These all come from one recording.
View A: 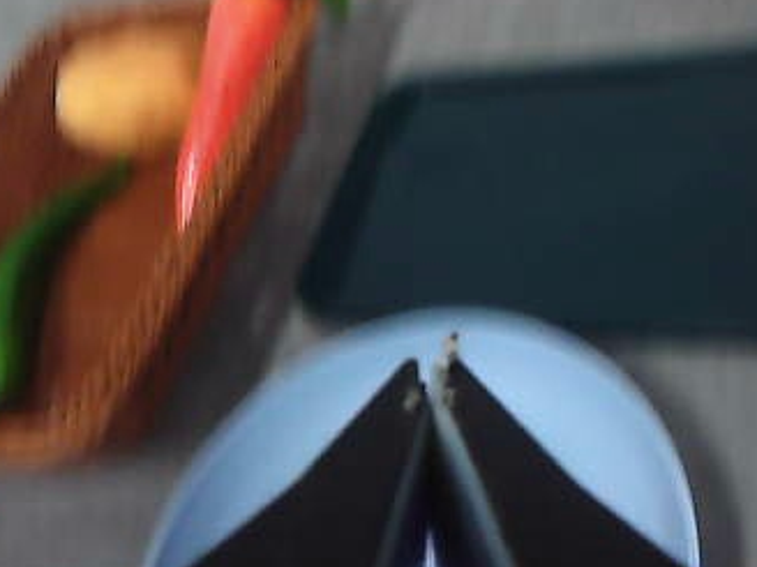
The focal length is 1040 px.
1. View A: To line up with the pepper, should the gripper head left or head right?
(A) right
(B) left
(B) left
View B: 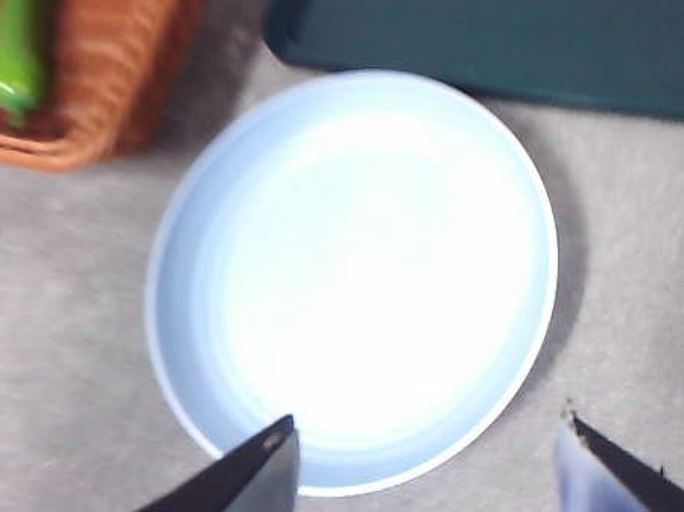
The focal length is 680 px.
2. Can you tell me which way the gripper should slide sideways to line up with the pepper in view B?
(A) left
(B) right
(A) left
